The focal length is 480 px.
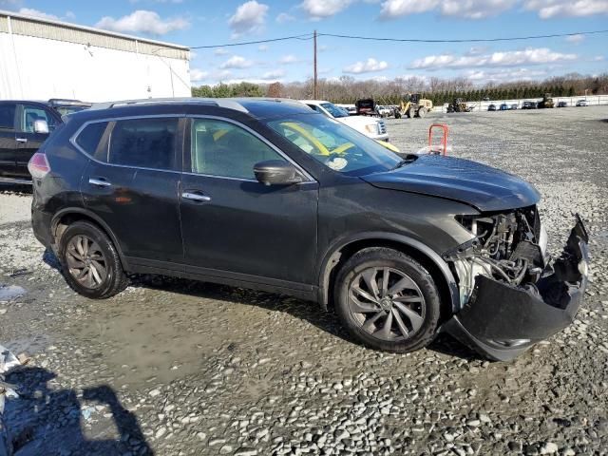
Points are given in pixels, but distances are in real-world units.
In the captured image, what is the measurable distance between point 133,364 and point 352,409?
1.65 meters

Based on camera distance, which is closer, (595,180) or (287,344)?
(287,344)

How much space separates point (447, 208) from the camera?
3.15 meters

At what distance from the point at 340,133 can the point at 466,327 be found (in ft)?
7.01

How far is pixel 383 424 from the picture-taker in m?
2.76

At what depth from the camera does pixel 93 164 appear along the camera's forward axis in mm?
4406

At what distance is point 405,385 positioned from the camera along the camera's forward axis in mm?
3129

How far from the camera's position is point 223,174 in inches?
151

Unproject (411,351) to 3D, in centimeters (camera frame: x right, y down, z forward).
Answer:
(77, 88, 341)

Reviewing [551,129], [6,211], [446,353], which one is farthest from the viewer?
[551,129]

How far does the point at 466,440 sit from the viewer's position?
2600mm

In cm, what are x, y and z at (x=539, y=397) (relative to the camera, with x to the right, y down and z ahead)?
(144, 104, 293)

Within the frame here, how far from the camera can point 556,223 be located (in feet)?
21.6

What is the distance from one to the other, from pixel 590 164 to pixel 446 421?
1132cm

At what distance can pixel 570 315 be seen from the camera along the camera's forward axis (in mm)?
2979

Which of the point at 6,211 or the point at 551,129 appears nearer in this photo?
the point at 6,211

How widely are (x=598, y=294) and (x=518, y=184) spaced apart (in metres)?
1.55

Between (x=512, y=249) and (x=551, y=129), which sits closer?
(x=512, y=249)

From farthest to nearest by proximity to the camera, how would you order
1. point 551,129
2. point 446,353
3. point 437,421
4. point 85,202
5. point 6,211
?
point 551,129
point 6,211
point 85,202
point 446,353
point 437,421

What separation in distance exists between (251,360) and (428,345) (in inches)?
52.6

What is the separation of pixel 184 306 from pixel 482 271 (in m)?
2.65

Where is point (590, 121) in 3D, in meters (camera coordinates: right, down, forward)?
(17.75, -6.62, 29.69)

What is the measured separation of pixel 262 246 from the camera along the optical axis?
370 centimetres
